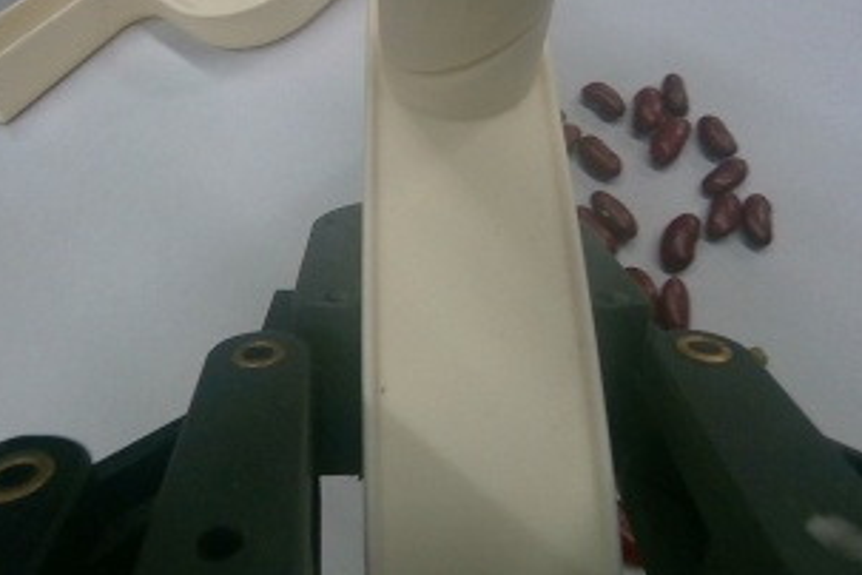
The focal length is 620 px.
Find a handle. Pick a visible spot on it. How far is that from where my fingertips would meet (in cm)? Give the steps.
Where the fingertips would meet: at (448, 297), depth ≈ 11.2 cm
Handle: at (1, 66), depth ≈ 22.6 cm
Ahead = object depth − fingertip depth = 22.6 − 11.2 = 11.4 cm
Right of the fingertips ≈ -15.5 cm
Down from the fingertips ≈ -7.8 cm
Total distance = √(ahead² + right² + down²) = √(11.4² + (-15.5)² + (-7.8)²) = 20.8 cm
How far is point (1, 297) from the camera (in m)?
0.197
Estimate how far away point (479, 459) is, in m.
0.068
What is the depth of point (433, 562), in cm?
6.3
